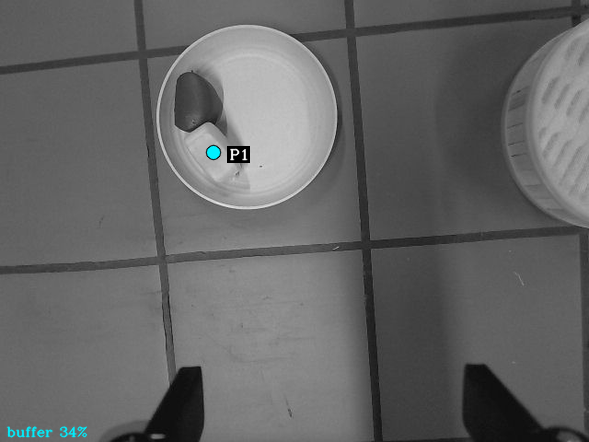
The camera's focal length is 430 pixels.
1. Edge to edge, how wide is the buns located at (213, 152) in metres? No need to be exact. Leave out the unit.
0.04
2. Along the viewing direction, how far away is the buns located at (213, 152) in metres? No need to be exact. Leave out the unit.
0.45
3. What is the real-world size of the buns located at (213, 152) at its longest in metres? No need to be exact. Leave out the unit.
0.06
